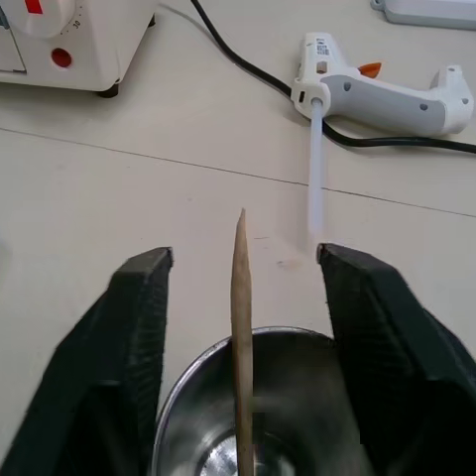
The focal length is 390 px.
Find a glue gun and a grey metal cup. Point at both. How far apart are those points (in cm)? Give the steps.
Glue gun: pixel (348, 89), depth ≈ 27.7 cm
Grey metal cup: pixel (287, 440), depth ≈ 13.0 cm
Gap in the image plane ≈ 18.6 cm
Depth gap = 27.7 - 13.0 = 14.7 cm
Straight-line distance = sqrt(gap in the image plane^2 + depth gap^2) = sqrt(18.6^2 + 14.7^2) = 23.7 cm
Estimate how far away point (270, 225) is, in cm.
23.1
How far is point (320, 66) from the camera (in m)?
0.283
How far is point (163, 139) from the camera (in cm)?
27.9
